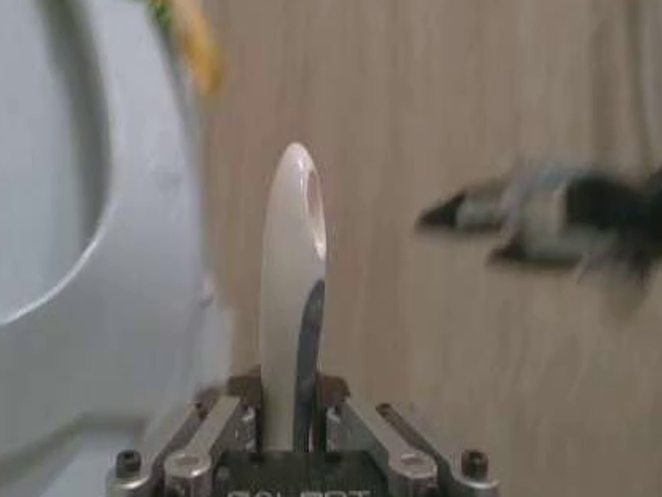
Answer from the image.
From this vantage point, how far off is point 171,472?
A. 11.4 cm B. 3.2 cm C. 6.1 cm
A. 11.4 cm

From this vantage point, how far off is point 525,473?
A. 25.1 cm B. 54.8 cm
B. 54.8 cm

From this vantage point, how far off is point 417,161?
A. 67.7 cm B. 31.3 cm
A. 67.7 cm

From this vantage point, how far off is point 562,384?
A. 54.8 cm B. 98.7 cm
A. 54.8 cm

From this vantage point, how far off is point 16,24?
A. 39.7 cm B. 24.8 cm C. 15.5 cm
A. 39.7 cm

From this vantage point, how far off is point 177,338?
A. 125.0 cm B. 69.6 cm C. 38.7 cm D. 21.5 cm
C. 38.7 cm

